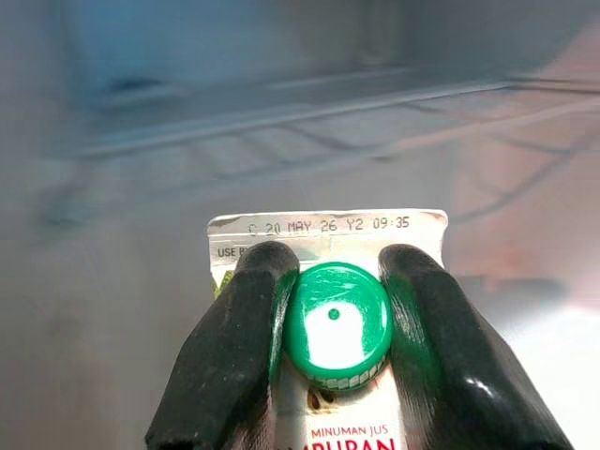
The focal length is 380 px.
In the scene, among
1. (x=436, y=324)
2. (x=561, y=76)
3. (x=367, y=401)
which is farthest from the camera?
(x=561, y=76)

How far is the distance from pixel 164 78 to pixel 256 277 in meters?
0.305

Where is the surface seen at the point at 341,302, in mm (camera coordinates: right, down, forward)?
(9, 18, 90)

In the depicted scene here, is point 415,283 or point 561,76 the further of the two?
point 561,76

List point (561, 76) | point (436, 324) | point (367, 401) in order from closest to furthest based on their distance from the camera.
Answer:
point (436, 324) < point (367, 401) < point (561, 76)

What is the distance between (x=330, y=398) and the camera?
9.1 cm

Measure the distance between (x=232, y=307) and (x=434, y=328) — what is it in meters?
0.036

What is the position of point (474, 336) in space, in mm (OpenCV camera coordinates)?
(28, 18, 62)

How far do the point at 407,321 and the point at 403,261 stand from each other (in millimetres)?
16

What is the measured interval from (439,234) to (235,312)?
0.228 ft

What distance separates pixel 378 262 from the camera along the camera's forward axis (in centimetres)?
10.0

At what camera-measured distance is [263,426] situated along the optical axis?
6.2 centimetres

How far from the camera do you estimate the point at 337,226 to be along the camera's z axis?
111 millimetres

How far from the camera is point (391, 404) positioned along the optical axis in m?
0.088

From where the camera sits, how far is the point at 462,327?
64 millimetres

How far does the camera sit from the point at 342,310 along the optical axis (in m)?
0.089

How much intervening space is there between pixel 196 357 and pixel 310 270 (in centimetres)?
3.9

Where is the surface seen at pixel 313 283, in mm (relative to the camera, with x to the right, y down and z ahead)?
(3, 14, 93)

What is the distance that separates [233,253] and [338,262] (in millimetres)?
33

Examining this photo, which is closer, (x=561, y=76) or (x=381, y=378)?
(x=381, y=378)

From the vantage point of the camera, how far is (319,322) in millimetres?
88

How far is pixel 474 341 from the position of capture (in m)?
0.061

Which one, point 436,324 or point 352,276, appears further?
point 352,276
